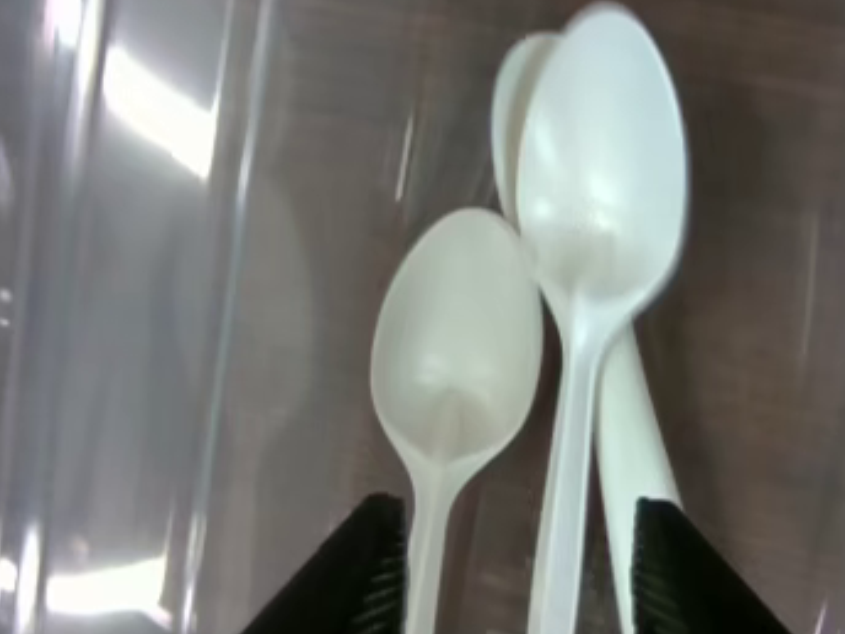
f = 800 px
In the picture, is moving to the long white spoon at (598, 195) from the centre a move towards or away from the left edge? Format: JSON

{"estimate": "away from"}

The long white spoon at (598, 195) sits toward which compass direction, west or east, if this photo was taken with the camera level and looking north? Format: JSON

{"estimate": "east"}

